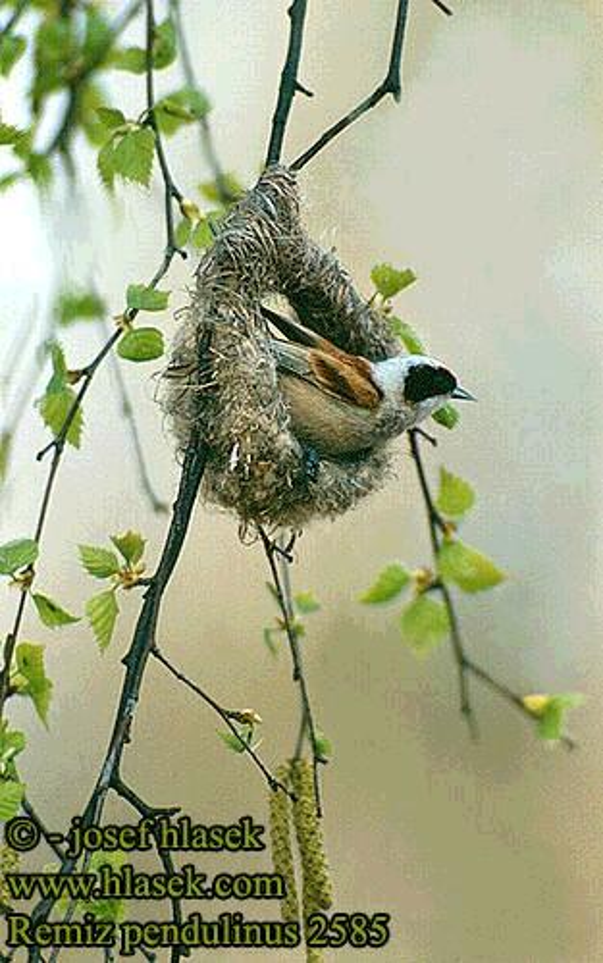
### Does the bird located at (x=353, y=391) fit in 0.9 inches of space side to side? Answer yes or no.
no

### From the catkin located at (x=284, y=844), how far is the bird located at (x=353, y=391) in inches? Round it. Write numbers in words.
seven inches

